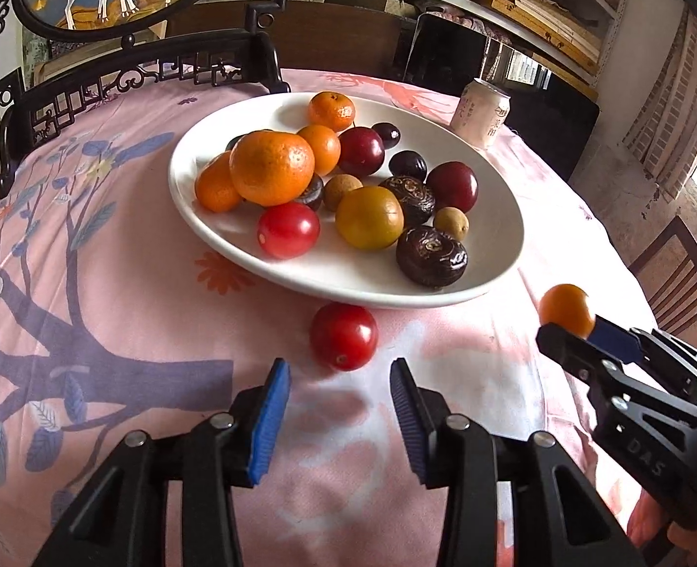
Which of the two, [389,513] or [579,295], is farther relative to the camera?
[579,295]

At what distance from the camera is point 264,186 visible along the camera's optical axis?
124 millimetres

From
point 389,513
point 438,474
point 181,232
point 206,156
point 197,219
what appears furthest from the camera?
point 206,156

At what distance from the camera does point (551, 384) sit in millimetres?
152

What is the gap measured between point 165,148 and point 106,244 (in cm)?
11.3

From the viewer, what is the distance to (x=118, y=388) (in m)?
0.102

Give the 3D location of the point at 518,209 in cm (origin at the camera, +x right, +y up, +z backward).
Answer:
(13.0, 5.6, -19.8)

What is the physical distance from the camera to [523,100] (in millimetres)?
1483

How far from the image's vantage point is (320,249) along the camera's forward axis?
0.544 ft

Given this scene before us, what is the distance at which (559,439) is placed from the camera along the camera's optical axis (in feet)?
0.426

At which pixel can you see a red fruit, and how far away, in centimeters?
(343, 336), 12.1 centimeters

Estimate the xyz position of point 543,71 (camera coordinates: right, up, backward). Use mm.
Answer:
(1363, 1464, -1347)

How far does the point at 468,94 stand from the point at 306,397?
1.250ft

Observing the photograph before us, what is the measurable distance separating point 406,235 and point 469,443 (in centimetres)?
11.7

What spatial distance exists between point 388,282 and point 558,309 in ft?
0.318

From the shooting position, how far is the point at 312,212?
148 millimetres

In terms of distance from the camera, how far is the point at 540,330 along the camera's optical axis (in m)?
0.134
